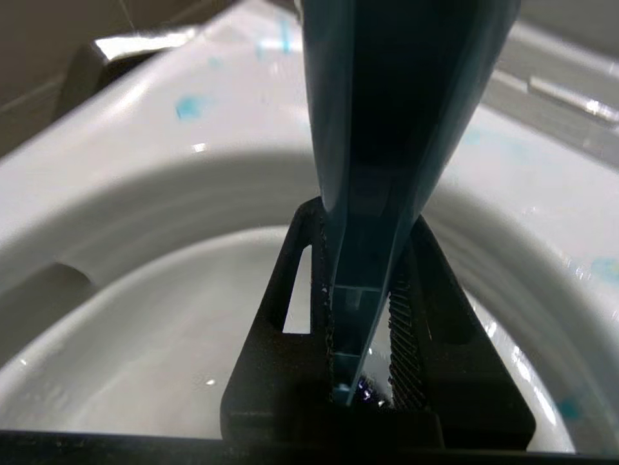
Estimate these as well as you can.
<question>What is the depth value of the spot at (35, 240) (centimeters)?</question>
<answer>about 19.2 cm</answer>
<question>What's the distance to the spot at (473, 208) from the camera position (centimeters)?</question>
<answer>about 17.7 cm</answer>
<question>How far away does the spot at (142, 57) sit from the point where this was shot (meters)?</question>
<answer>about 0.491 m</answer>
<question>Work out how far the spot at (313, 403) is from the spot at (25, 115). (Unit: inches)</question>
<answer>about 22.6 in</answer>
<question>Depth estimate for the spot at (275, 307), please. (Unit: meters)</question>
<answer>about 0.090 m</answer>
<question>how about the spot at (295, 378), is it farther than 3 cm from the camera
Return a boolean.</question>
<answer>true</answer>
